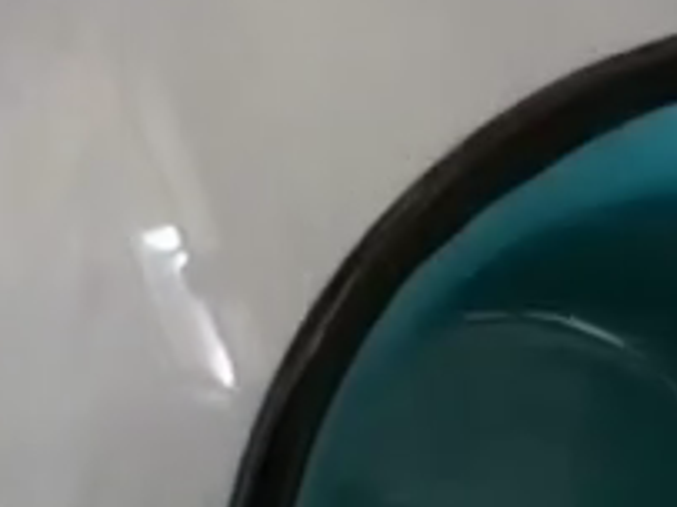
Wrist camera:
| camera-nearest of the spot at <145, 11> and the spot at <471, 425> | the spot at <471, 425> |
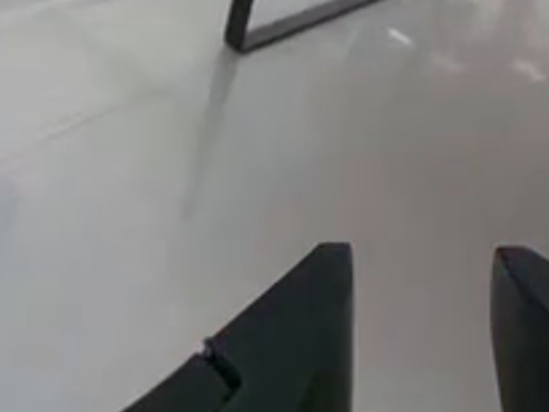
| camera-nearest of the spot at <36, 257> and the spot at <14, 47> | the spot at <36, 257> |
